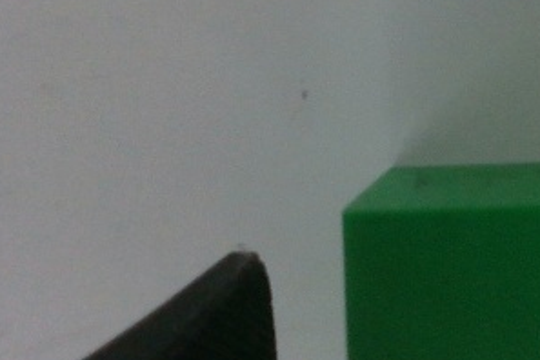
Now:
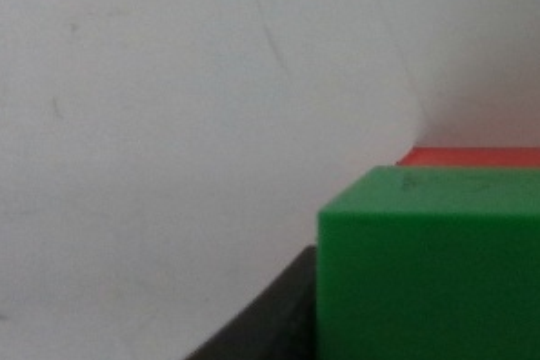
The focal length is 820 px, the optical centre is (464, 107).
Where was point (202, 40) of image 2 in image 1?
out of view
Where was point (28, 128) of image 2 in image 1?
out of view
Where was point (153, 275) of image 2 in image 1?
out of view
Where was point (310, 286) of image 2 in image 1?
on the gripper
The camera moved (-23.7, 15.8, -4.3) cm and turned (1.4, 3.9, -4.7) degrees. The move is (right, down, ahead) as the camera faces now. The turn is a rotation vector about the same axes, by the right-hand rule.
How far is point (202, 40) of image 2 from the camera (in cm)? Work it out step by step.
In image 1: out of view, so can't triangulate
Depth by eye ≈ 17.8 cm
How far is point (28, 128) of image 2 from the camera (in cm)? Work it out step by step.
In image 1: out of view, so can't triangulate
Depth by eye ≈ 17.7 cm
